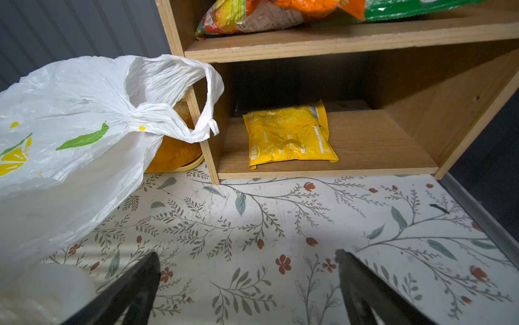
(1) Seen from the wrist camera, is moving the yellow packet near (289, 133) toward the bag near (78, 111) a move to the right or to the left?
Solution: left
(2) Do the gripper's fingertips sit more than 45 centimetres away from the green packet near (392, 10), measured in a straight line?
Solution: no
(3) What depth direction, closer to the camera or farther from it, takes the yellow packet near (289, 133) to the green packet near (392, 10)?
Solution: closer
